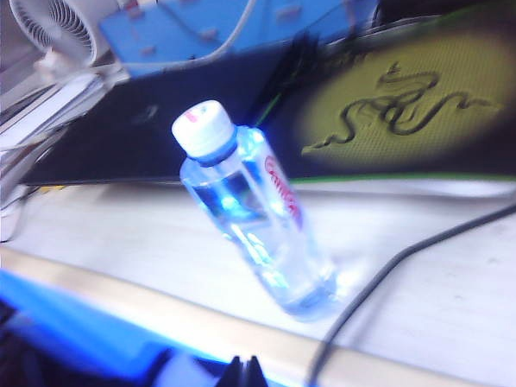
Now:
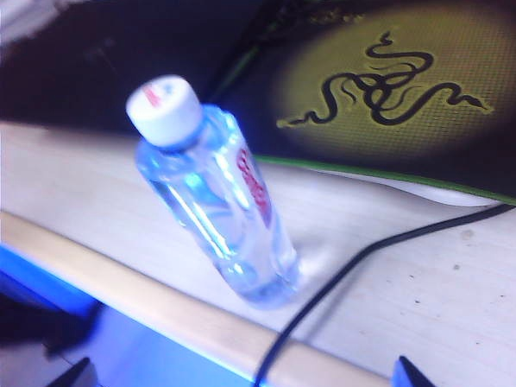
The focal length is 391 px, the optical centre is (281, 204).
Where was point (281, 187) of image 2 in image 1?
[315, 211]
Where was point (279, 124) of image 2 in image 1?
[304, 150]
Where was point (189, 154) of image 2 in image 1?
[224, 162]
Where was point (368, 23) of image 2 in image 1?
[378, 58]
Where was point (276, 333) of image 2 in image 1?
[321, 341]
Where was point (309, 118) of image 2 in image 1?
[331, 141]
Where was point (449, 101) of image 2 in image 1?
[460, 106]
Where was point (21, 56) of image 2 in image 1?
[78, 131]
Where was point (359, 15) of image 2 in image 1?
[368, 53]
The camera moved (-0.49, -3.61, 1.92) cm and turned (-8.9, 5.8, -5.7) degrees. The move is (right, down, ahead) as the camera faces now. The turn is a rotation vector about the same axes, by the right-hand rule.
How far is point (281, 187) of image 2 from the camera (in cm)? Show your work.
Same point in image 1: (315, 211)
Lens distortion: small
With the camera's turn undone = (315, 211) rotated by (8.9, -5.8, 5.7) degrees = (278, 151)
Parallax in y = 151 - 187 = -36 px
Pixels from centre = 151 - 204 = -53 px
Depth = (focal length · move down - pixels from centre · move ahead) / parallax = (391 · (-3.61) - (-53) · 1.92) / (-36) = (-1411.51 - (-101.76)) / (-36) = -1309.75 / (-36) = 36.4 cm
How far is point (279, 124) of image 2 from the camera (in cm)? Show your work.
Same point in image 1: (304, 150)
Lens distortion: small
With the camera's turn undone = (304, 150) rotated by (8.9, -5.8, 5.7) degrees = (273, 87)
Parallax in y = 87 - 124 = -37 px
Pixels from centre = 87 - 204 = -117 px
Depth = (focal length · move down - pixels from centre · move ahead) / parallax = (391 · (-3.61) - (-117) · 1.92) / (-37) = (-1411.51 - (-224.64)) / (-37) = -1186.87 / (-37) = 32.1 cm
